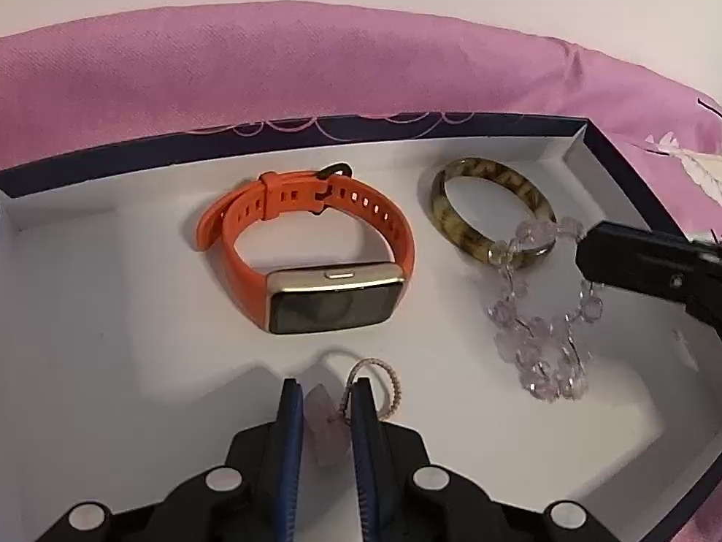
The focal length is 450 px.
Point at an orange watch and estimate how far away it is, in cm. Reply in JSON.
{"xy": [346, 294], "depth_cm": 13.1}
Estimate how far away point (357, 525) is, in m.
0.113
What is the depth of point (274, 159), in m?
0.171
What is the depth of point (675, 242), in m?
0.114
